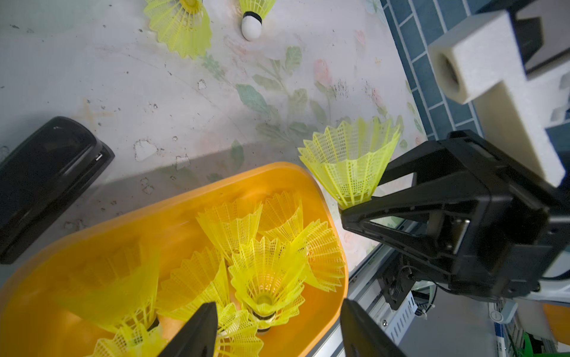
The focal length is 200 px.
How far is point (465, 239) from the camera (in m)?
0.113
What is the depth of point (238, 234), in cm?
17.5
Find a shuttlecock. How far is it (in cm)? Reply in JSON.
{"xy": [179, 17], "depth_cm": 22.6}
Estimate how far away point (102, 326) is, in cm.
13.6
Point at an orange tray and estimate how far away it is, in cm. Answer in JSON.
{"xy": [70, 336], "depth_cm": 14.5}
